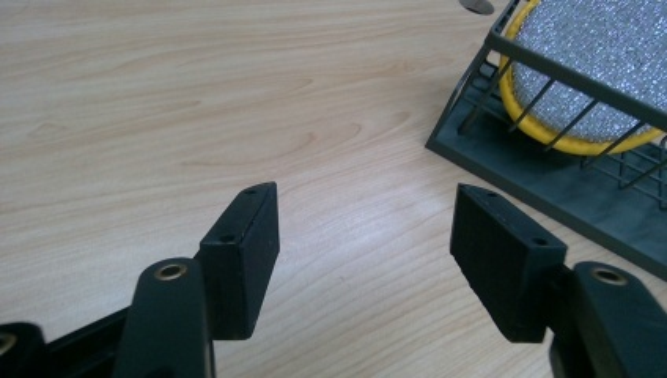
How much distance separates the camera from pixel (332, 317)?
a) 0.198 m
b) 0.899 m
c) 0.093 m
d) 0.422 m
a

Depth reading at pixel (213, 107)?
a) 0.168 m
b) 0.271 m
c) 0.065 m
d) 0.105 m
b

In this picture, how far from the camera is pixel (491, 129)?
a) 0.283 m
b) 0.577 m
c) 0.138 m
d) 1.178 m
a

